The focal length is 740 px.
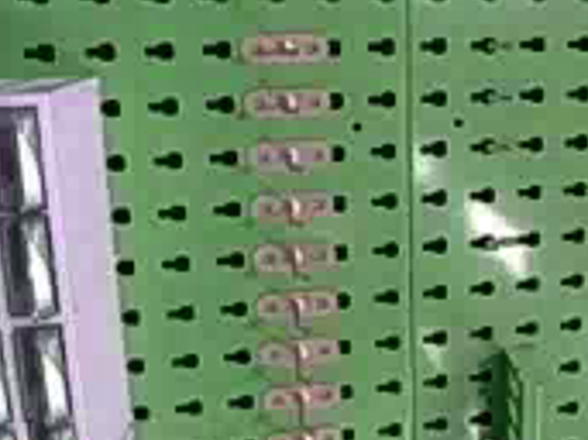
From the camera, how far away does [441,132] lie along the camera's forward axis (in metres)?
0.708

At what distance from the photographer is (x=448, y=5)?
67.5 centimetres

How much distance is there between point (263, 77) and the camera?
690 millimetres

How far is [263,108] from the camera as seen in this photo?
2.285ft

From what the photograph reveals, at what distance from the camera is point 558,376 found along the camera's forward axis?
784 mm

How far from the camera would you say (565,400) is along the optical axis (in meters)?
0.791

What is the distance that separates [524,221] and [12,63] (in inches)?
19.52

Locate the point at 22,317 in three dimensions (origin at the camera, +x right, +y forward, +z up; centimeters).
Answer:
(-19.1, 58.7, -6.9)

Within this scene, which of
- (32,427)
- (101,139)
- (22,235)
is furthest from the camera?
(101,139)

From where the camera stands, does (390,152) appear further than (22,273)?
Yes

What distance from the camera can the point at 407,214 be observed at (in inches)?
28.75

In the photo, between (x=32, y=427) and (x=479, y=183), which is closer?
(x=32, y=427)

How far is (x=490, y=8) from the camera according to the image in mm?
676

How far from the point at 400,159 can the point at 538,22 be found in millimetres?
190

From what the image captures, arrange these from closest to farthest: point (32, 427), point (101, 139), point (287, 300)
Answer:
1. point (32, 427)
2. point (101, 139)
3. point (287, 300)

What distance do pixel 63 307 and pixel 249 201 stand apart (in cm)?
20.2

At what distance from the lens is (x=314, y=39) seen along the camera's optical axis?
26.82 inches

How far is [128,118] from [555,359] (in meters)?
0.497

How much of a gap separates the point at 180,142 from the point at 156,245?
101 mm

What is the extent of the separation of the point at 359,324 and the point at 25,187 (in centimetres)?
34.9

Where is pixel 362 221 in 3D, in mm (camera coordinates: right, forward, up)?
(69, 730, -1)

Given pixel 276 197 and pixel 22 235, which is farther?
pixel 276 197

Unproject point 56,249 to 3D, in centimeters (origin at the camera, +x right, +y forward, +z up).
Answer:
(-16.3, 56.9, -1.9)
